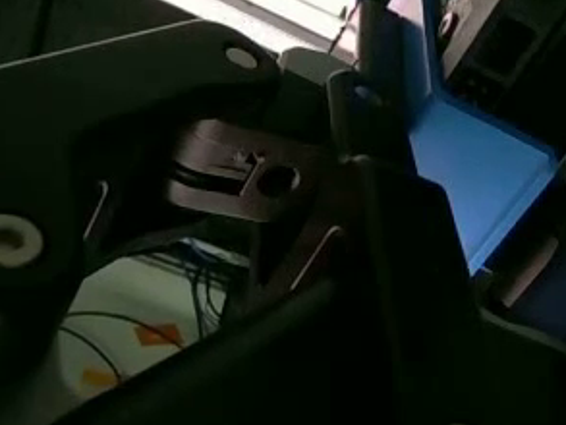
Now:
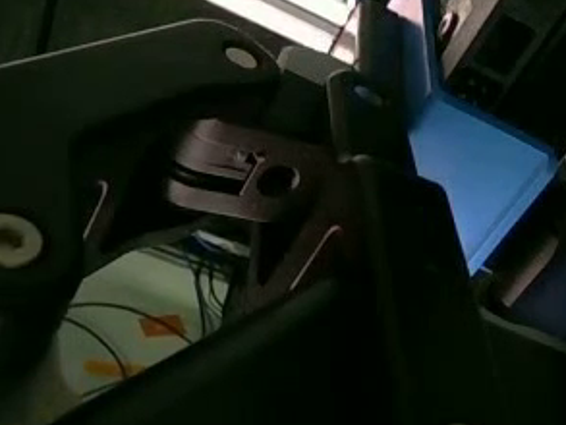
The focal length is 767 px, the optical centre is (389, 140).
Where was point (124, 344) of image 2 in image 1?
[120, 354]
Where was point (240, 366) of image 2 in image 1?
on the gripper
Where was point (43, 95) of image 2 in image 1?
on the gripper
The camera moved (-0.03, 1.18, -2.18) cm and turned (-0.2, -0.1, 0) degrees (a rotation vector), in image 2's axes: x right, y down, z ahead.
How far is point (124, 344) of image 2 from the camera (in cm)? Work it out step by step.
Match in image 1: (120, 354)
Lens distortion: small
Corrected for the turn = (120, 354) rotated by (0.2, 0.1, 0) degrees = (122, 351)
Parallax in y = 351 − 344 = 7 px, too small to triangulate
Depth by eye ≈ 152.3 cm
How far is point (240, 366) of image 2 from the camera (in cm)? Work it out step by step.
Match in image 1: it moves with the camera, so can't triangulate
Depth by eye ≈ 7.0 cm
